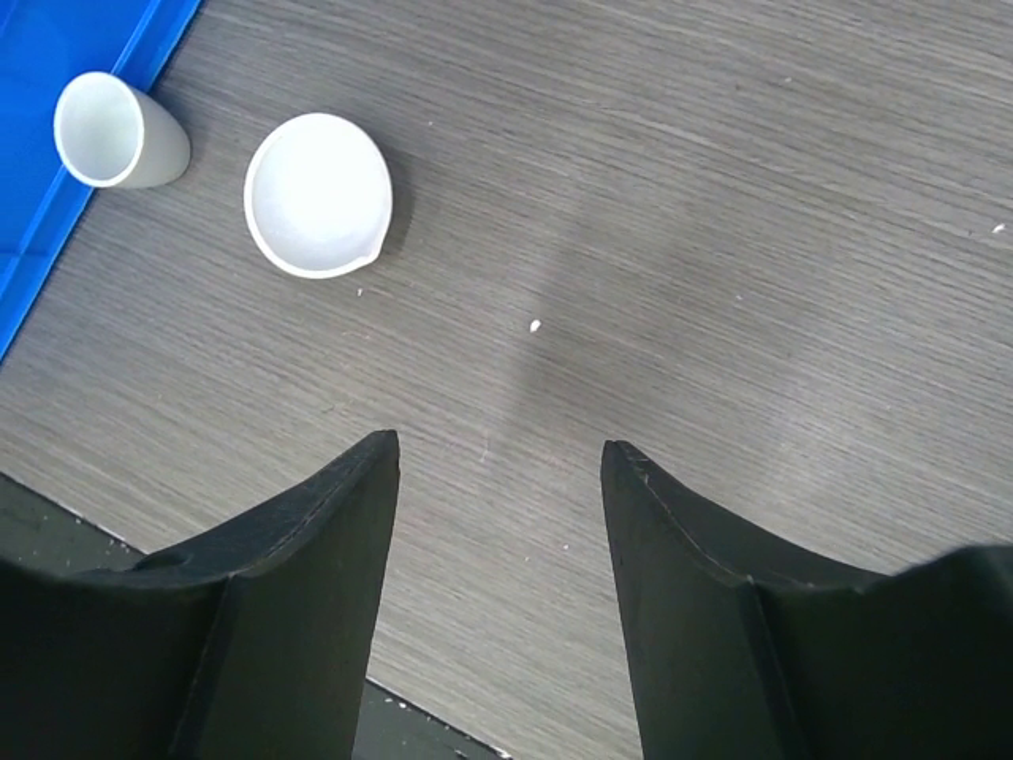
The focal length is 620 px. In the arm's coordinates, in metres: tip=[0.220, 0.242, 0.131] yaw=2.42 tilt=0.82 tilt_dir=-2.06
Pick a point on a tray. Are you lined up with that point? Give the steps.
Tray: at (54, 40)
Spot straight below the gripper: (567, 401)
Gap right in the image: about -0.193 m
Gap up in the image: about 0.139 m
Image right, in the arm's axes = (cos(yaw), sin(yaw)) = (cos(2.42), sin(2.42)) = (-0.751, 0.661)
Image up, in the arm's axes = (-sin(yaw), cos(yaw)) = (-0.661, -0.751)
Move = gap right * image right + gap up * image up = -0.193 * (-0.751, 0.661) + 0.139 * (-0.661, -0.751) = (0.053, -0.232) m
Target = tip + move = (0.220, 0.242) + (0.053, -0.232) = (0.273, 0.010) m
Length of the move = sqrt(0.053^2 + (-0.232)^2) = 0.238 m
Lined up (within 0.02 m)? 0.238 >= 0.02, so no
